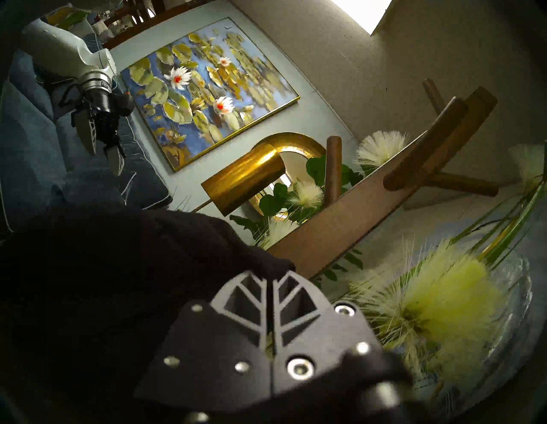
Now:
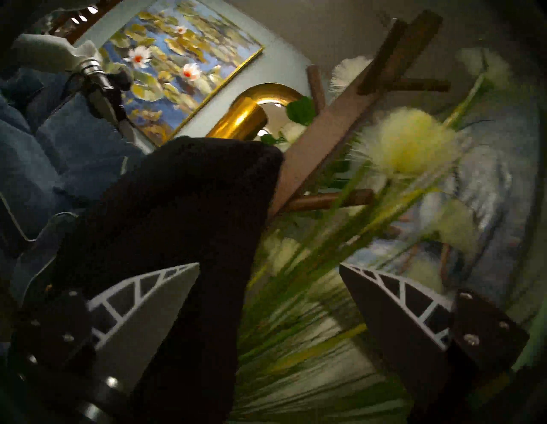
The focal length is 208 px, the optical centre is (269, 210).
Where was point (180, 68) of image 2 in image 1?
[215, 99]
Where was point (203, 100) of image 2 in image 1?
[228, 135]
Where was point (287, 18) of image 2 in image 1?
[328, 73]
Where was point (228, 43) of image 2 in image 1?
[266, 86]
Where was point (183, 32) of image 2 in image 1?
[226, 64]
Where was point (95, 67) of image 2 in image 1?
[101, 81]
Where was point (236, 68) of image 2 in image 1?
[268, 112]
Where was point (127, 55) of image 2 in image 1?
[168, 72]
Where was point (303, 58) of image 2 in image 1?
[336, 116]
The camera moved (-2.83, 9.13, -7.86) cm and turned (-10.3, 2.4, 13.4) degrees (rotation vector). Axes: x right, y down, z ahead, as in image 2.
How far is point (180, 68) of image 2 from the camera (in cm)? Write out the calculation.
Match in image 1: (215, 99)
Lens distortion: too large to triangulate
Depth by eye ~ 155.1 cm
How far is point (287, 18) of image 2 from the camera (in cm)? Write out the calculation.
Match in image 1: (328, 73)
Lens distortion: too large to triangulate
Depth by eye ~ 142.7 cm
